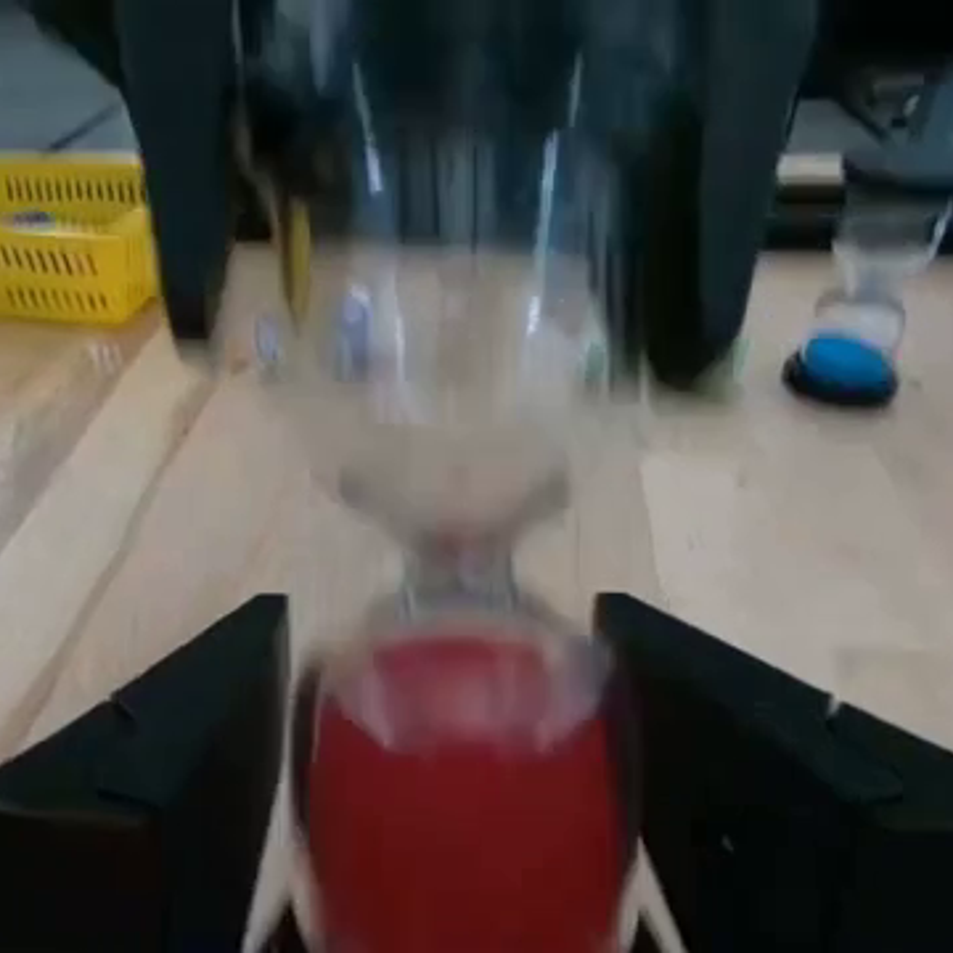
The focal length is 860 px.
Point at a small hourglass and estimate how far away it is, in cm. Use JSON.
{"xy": [909, 181], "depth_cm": 31.3}
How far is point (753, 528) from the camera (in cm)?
30.5
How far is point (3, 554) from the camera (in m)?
0.31
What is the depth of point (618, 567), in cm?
29.2
